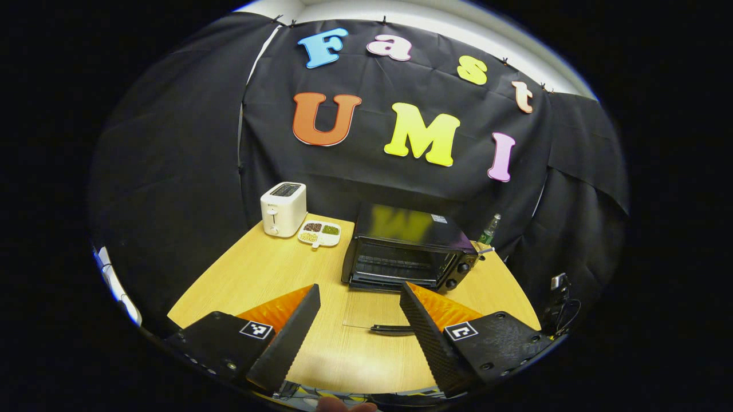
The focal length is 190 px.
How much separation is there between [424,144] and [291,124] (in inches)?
24.11

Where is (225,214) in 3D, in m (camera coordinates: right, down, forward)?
(-0.690, 0.015, 0.707)

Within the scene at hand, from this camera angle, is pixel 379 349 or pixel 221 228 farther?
pixel 221 228

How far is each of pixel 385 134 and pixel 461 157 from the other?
38.5 cm

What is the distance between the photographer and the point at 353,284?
433 mm

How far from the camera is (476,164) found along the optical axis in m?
0.762

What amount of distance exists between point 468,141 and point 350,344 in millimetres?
988

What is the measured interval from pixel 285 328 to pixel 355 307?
370 mm

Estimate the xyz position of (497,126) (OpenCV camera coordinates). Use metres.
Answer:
(0.693, -0.511, 0.675)

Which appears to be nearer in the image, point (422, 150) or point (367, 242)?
point (367, 242)

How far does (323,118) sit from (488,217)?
1004 mm

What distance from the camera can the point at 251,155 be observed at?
0.718 metres

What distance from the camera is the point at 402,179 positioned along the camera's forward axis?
2.651 feet

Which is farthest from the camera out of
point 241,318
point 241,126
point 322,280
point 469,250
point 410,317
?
point 241,126

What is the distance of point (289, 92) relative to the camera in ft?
2.012

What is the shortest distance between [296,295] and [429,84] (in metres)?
0.963

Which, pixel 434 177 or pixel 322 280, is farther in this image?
pixel 434 177

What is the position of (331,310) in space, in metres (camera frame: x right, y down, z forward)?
(-0.080, 0.265, 0.369)

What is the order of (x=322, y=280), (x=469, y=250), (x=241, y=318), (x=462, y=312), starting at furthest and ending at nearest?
1. (x=322, y=280)
2. (x=469, y=250)
3. (x=462, y=312)
4. (x=241, y=318)

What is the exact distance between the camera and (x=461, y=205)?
33.12 inches

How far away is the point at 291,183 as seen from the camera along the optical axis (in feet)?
2.279

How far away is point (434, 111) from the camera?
68.5 centimetres

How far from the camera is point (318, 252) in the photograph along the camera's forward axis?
0.559 m
